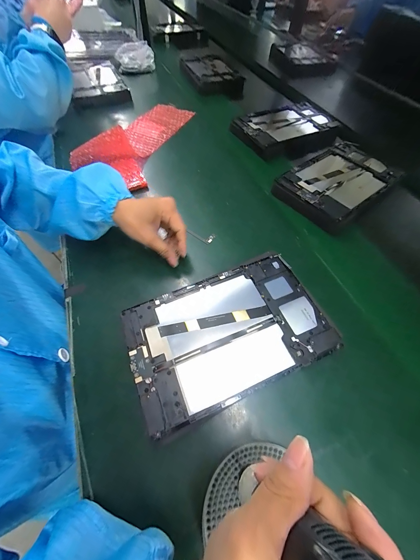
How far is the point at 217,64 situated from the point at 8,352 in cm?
99.7

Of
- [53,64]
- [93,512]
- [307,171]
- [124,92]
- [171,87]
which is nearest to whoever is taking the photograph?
[93,512]

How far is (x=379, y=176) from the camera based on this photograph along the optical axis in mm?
436

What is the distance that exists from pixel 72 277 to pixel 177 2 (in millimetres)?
2337

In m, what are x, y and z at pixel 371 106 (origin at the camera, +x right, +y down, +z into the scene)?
(0.519, -0.557, 0.703)

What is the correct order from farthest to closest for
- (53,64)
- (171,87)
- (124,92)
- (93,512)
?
(171,87)
(124,92)
(53,64)
(93,512)

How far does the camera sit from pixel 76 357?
0.921 feet

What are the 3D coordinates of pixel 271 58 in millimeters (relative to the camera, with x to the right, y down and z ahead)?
(238, -852, 841)

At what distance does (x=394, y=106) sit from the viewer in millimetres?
681

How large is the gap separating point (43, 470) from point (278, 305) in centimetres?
31.5

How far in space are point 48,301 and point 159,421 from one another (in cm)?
20.8

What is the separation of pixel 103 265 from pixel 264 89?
0.82 meters

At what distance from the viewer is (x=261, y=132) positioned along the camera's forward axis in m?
0.51

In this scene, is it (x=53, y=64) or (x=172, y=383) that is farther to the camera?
(x=53, y=64)

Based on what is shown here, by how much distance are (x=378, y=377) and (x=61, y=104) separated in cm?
81.8

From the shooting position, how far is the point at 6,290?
0.25 meters

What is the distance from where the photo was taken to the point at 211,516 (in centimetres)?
20.2

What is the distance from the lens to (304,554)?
0.324 feet

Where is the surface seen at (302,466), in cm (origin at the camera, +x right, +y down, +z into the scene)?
(5.1, 10.4, 12.2)

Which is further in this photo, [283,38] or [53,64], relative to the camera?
[283,38]

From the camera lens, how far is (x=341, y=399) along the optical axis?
0.846ft

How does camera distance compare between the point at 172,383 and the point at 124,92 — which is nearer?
the point at 172,383

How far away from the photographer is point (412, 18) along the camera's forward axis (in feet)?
2.33
